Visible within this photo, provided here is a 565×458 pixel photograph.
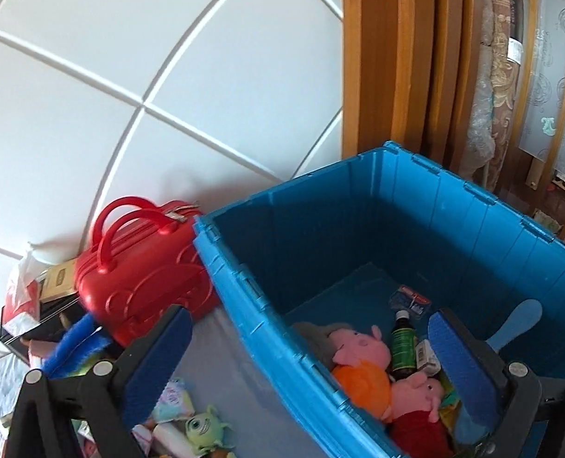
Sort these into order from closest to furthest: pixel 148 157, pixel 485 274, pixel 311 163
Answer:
pixel 485 274 < pixel 148 157 < pixel 311 163

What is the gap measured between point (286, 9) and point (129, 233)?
1.821 ft

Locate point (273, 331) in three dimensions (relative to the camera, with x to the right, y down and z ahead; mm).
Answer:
(-9, 95, 250)

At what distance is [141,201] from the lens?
490 millimetres

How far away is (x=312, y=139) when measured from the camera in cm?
70.2

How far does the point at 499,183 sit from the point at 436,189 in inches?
41.06

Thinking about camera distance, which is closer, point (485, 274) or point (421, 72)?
point (485, 274)

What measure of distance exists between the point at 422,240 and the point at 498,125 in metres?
0.761

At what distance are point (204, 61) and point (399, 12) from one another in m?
0.444

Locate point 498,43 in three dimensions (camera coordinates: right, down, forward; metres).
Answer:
(0.770, -0.686, 0.638)

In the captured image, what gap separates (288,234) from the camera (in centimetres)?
50.1

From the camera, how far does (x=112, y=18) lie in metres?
0.335

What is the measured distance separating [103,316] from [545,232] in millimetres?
739

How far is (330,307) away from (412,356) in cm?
21.5

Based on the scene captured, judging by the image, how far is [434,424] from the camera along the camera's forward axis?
1.013 ft

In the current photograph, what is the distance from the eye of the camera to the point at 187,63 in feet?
1.508

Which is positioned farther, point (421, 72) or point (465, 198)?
point (421, 72)

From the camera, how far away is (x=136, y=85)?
1.436ft

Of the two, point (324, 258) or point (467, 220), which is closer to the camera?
point (467, 220)

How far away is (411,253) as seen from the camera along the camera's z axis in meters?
0.562

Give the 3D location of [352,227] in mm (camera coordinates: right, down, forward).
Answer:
(146, -3, 588)

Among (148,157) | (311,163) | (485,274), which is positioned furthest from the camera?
(311,163)

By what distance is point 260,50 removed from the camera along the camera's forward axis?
1.675ft
